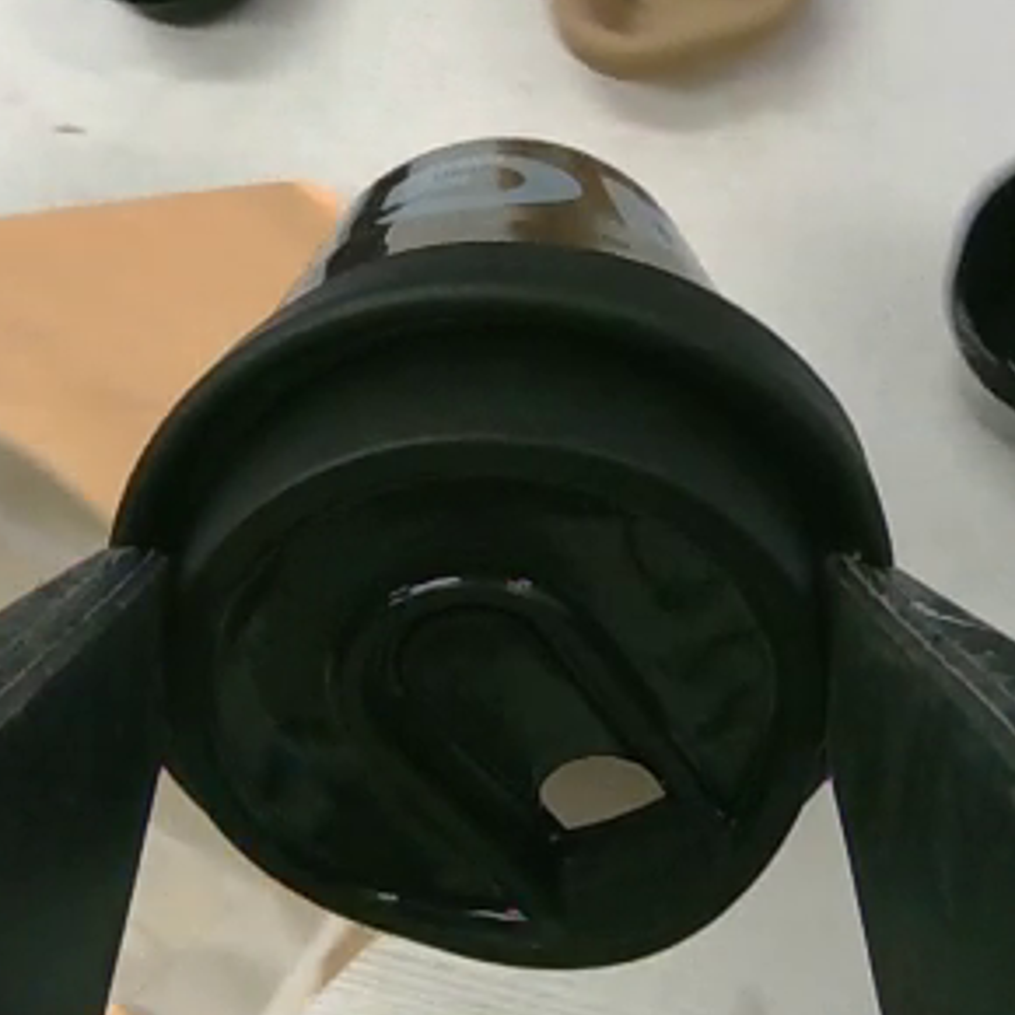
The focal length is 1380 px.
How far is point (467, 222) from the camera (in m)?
0.154
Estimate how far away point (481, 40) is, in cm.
61.7
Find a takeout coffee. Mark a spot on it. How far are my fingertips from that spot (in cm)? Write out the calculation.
Where the fingertips would meet: pixel (469, 502), depth ≈ 14.9 cm
Takeout coffee: pixel (512, 719), depth ≈ 14.6 cm
Forward = object depth - fingertip depth = 14.6 - 14.9 = -0.3 cm
Right of the fingertips ≈ 0.5 cm
Down from the fingertips ≈ 2.3 cm
Total distance = √(forward² + right² + down²) = √((-0.3)² + 0.5² + 2.3²) = 2.4 cm
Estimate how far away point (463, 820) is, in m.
0.146
